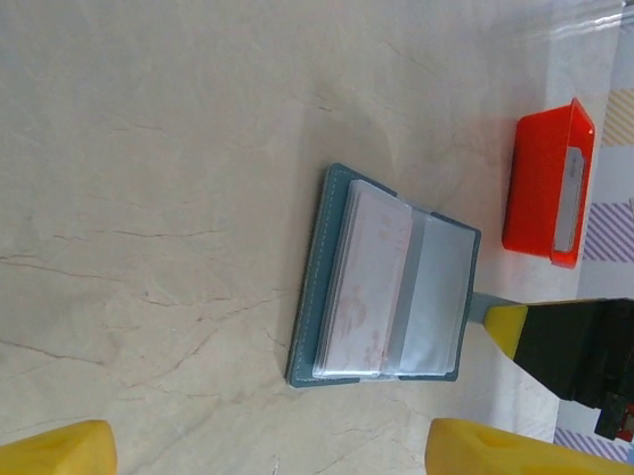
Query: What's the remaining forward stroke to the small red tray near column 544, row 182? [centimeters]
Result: 28.3 centimeters
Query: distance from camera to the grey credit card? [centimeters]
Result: 38.3 centimeters
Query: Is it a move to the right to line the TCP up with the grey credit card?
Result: Yes
